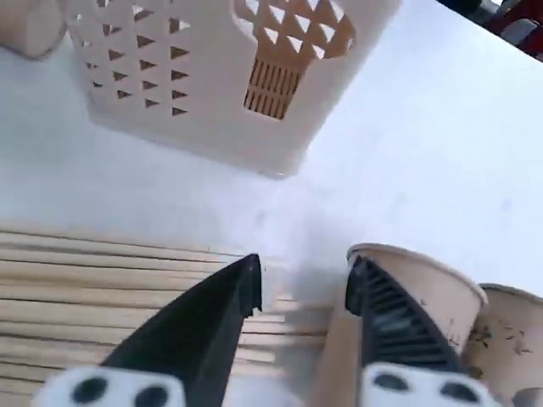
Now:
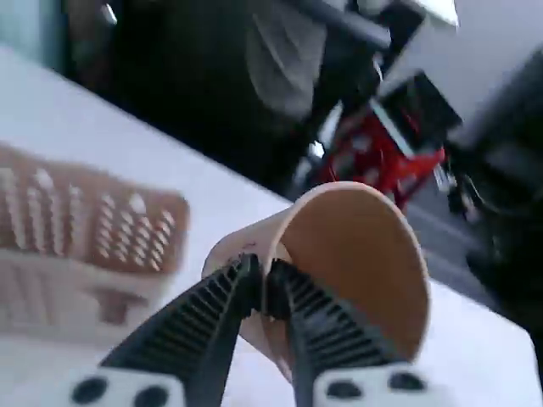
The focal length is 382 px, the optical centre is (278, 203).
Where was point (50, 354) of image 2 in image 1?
[199, 204]
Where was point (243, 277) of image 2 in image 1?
on the gripper
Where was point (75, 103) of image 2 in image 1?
out of view
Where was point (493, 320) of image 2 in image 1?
out of view
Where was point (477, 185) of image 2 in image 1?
out of view
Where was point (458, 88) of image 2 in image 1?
out of view
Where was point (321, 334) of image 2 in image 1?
on the gripper
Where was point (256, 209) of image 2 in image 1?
[460, 65]
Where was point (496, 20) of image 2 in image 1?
out of view
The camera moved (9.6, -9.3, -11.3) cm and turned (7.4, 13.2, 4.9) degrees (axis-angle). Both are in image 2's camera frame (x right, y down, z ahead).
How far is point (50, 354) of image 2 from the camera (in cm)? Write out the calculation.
Same point in image 1: (199, 204)
Lens distortion: small
With the camera's turn undone = (199, 204) rotated by (-7.4, -13.2, -4.9) degrees = (102, 267)
Parallax in y = 267 - 354 = -87 px
Pixels from centre = 267 - 203 = 64 px
Depth = (focal length · move down - pixels from centre · move ahead) / parallax = (382 · (-9.3) - 64 · (-11.3)) / (-87) = (-3552.6 - (-723.2)) / (-87) = -2829.4 / (-87) = 32.5 cm
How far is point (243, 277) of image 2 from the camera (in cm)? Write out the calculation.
Same point in image 1: it moves with the camera, so can't triangulate
Estimated depth ≈ 11.9 cm
